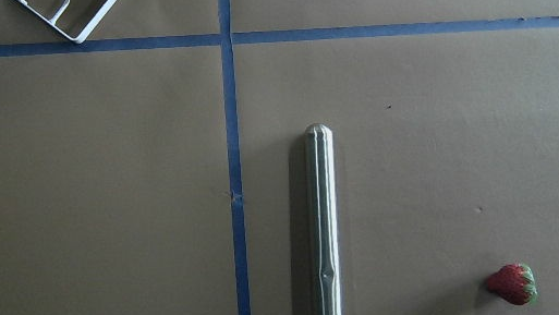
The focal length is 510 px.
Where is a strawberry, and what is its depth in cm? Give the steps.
Pixel: (513, 282)
Edge pixels: (511, 264), (511, 303)
Size in pixels = 303 - 264 = 39 px
Physical size ~ 3.0 cm
Distance = focal length * physical size / size in pixels = 510 * 3.0 / 39 = 39.2 cm
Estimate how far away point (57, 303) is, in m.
0.397
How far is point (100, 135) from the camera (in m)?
0.414
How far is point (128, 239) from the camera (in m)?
0.406
